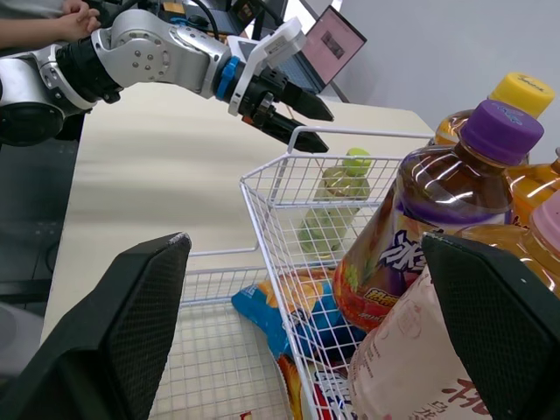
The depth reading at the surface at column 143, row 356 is 6.8 cm.
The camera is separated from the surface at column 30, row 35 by 87.8 cm.
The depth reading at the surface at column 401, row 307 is 16.3 cm.
